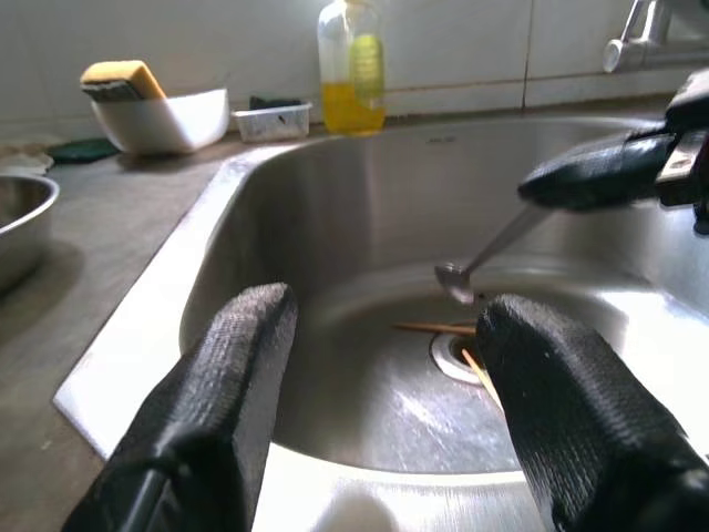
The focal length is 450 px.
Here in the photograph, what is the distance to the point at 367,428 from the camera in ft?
1.231

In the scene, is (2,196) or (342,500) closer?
(342,500)

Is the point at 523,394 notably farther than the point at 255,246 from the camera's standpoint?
No

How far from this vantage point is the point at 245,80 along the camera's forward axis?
1.723 feet

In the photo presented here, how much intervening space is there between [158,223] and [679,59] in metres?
0.510

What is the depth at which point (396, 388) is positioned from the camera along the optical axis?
419mm

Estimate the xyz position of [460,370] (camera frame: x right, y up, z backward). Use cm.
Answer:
(9.7, -10.1, -43.7)

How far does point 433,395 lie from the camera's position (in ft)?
1.344

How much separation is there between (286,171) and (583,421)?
407 mm

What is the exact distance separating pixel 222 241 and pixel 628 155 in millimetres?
209

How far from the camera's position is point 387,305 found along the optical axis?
0.535 meters

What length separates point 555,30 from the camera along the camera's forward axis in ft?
1.750

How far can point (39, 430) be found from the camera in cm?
12.6

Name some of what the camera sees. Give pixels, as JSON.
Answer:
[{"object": "metal spoon", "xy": [493, 249]}]

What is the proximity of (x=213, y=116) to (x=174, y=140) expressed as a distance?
0.045 m

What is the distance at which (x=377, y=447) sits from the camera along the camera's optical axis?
0.357 metres

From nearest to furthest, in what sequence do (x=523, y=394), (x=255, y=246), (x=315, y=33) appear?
(x=523, y=394) < (x=255, y=246) < (x=315, y=33)

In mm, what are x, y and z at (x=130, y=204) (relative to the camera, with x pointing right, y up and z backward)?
(-163, 43, -319)
